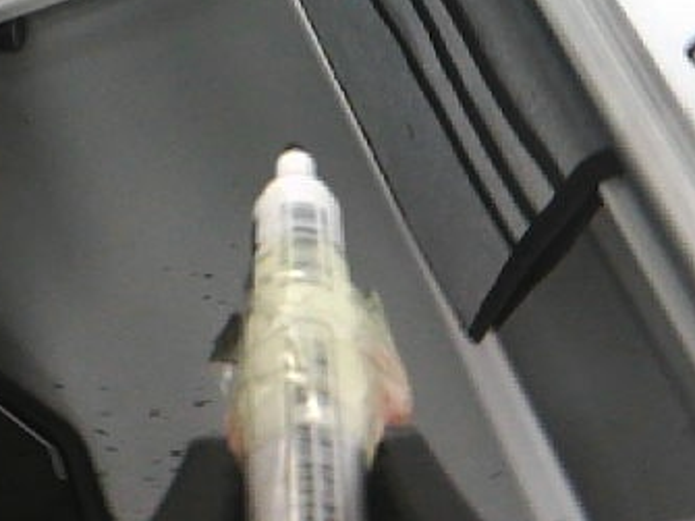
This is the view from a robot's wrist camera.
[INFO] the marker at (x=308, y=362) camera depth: 12.0cm
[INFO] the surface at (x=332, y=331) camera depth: 12.6cm
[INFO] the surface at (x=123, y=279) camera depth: 113.3cm
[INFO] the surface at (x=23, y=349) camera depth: 110.8cm
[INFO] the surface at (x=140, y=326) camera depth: 111.7cm
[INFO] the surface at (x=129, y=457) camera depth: 107.2cm
